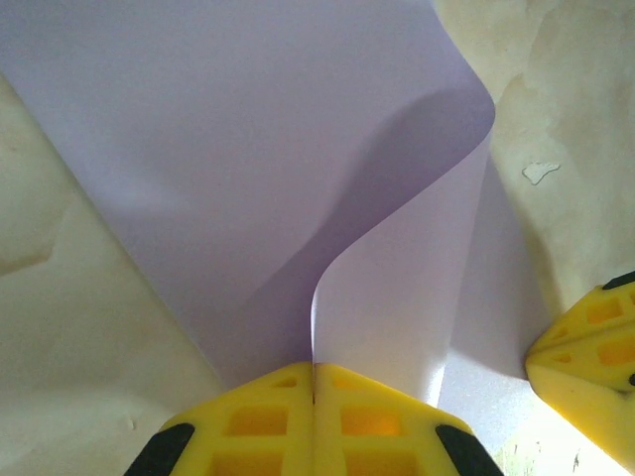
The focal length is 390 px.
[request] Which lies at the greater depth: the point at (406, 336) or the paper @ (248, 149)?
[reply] The point at (406, 336)
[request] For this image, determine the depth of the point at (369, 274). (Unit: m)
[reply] 0.104 metres
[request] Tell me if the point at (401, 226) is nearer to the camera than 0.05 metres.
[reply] Nope
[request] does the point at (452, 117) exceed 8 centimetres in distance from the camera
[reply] Yep
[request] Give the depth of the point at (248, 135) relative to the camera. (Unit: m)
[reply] 0.089 metres
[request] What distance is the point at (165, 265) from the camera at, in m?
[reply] 0.084 metres
